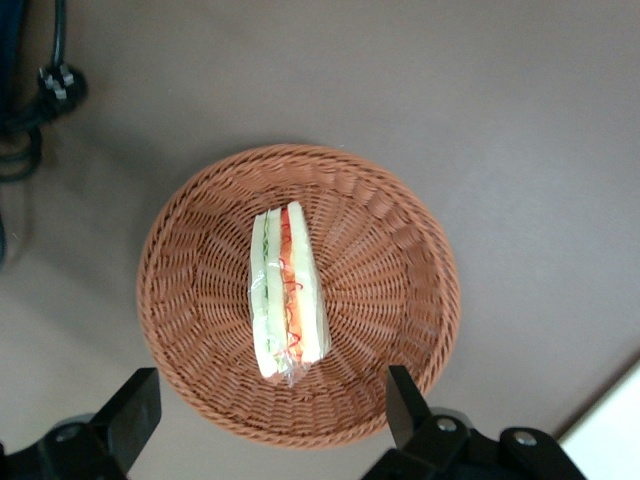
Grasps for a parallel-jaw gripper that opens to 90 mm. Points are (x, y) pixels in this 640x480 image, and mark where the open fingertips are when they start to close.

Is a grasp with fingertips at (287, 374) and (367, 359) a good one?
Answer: No

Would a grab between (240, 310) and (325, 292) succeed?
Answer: Yes

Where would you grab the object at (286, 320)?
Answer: [[238, 319], [331, 301]]

